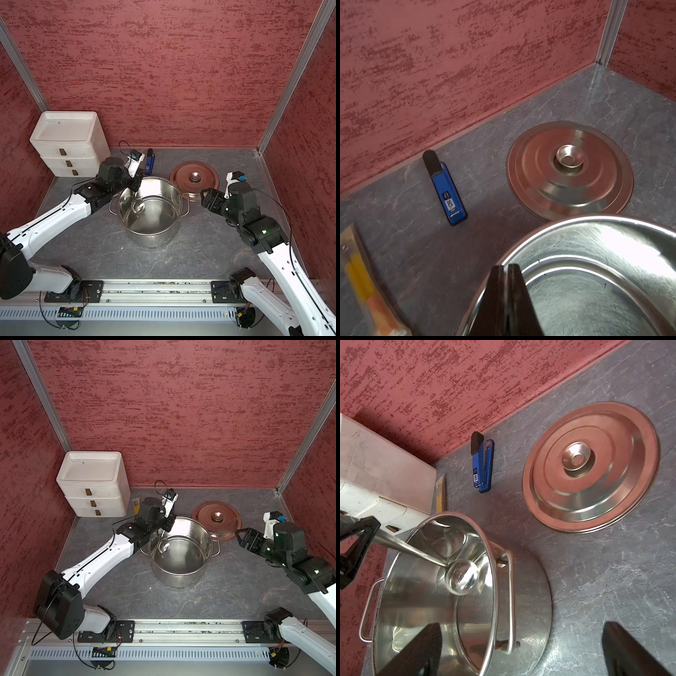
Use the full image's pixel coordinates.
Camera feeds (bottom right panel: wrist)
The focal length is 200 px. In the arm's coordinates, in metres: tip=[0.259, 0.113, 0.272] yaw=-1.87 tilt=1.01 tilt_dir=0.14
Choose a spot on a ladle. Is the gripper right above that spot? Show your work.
Ladle: at (461, 577)
Going straight down, the gripper lands at: (623, 621)
Gap right in the picture ~ -0.298 m
Gap up in the picture ~ 0.076 m
Picture right, in the arm's axes = (cos(yaw), sin(yaw)) = (cos(-1.87), sin(-1.87)) = (-0.295, -0.956)
Picture up, in the arm's axes = (-sin(yaw), cos(yaw)) = (0.956, -0.295)
Move = gap right * picture right + gap up * picture up = -0.298 * (-0.295, -0.956) + 0.076 * (0.956, -0.295) = (0.161, 0.262) m
Target = tip + move = (0.259, 0.113) + (0.161, 0.262) = (0.420, 0.375) m
Distance to move = sqrt(0.161**2 + 0.262**2) = 0.308 m
Lined up (within 0.02 m)? 0.308 >= 0.02, so no
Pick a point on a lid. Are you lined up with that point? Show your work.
Lid: at (590, 466)
Going straight down, the gripper lands at: (623, 621)
Gap right in the picture ~ -0.008 m
Gap up in the picture ~ 0.242 m
Picture right, in the arm's axes = (cos(yaw), sin(yaw)) = (cos(-1.87), sin(-1.87)) = (-0.295, -0.956)
Picture up, in the arm's axes = (-sin(yaw), cos(yaw)) = (0.956, -0.295)
Move = gap right * picture right + gap up * picture up = -0.008 * (-0.295, -0.956) + 0.242 * (0.956, -0.295) = (0.234, -0.064) m
Target = tip + move = (0.259, 0.113) + (0.234, -0.064) = (0.493, 0.049) m
Distance to move = sqrt(0.234**2 + (-0.064)**2) = 0.243 m
Lined up (within 0.02 m)? 0.243 >= 0.02, so no
